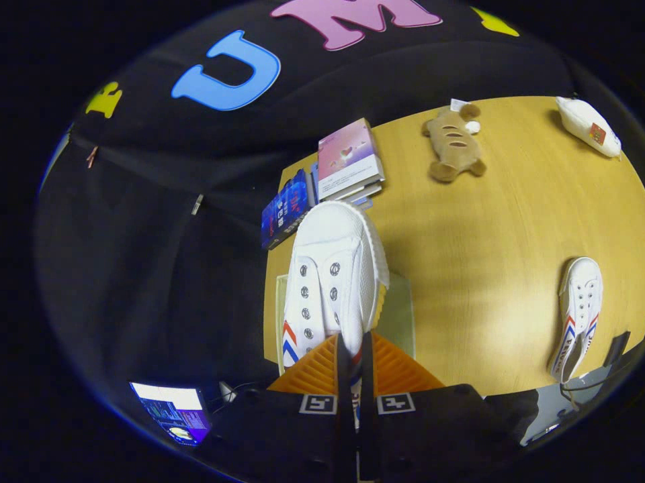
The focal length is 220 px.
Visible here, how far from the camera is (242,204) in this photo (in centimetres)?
116.7

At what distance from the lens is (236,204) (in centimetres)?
115.3

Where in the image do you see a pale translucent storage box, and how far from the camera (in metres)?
(400, 315), 0.387 metres

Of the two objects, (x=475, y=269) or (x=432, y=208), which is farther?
(x=432, y=208)

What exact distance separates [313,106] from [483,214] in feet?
2.135

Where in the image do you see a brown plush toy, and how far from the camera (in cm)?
[452,141], 36.1 cm

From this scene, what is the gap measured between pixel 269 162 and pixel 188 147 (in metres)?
0.425

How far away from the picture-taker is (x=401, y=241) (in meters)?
0.440

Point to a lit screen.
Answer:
[173, 410]

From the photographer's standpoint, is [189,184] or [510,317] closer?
[510,317]

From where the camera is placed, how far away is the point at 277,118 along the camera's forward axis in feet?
2.235

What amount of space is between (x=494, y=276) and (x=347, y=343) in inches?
12.56

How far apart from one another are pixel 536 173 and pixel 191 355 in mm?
1427

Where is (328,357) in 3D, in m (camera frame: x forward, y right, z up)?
(0.109, 0.001, -0.075)

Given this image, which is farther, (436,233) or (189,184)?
(189,184)

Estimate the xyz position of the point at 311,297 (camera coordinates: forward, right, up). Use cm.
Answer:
(15.2, -0.9, -4.5)

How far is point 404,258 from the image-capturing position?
422 millimetres

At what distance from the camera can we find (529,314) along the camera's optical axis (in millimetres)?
217

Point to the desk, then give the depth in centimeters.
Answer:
[499,248], 29.4 centimeters

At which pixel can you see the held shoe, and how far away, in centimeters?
(332, 278), 14.9 centimeters

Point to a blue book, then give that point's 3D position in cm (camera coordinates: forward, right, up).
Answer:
(285,209), at (71.1, -12.4, 11.9)

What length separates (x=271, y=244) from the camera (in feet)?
2.473

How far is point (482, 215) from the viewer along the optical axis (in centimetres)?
33.4
